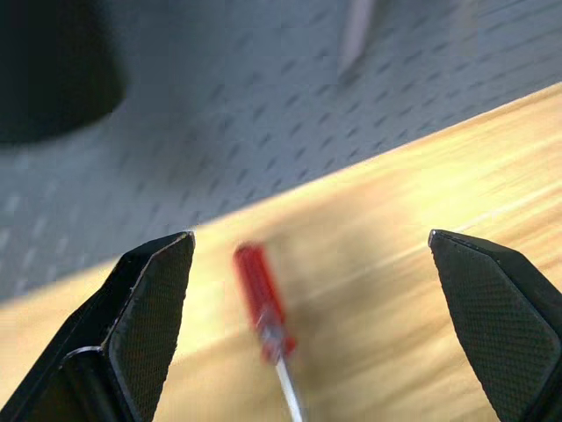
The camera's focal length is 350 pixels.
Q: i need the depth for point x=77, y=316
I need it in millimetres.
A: The estimated depth of point x=77, y=316 from the camera is 63 millimetres.
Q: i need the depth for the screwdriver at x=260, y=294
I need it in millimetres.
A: The estimated depth of the screwdriver at x=260, y=294 from the camera is 237 millimetres.
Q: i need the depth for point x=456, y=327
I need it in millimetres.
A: The estimated depth of point x=456, y=327 from the camera is 91 millimetres.
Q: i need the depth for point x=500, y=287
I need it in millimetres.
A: The estimated depth of point x=500, y=287 from the camera is 71 millimetres.
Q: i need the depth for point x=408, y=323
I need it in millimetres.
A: The estimated depth of point x=408, y=323 from the camera is 222 millimetres.
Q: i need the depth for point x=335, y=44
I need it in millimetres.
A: The estimated depth of point x=335, y=44 from the camera is 213 millimetres.
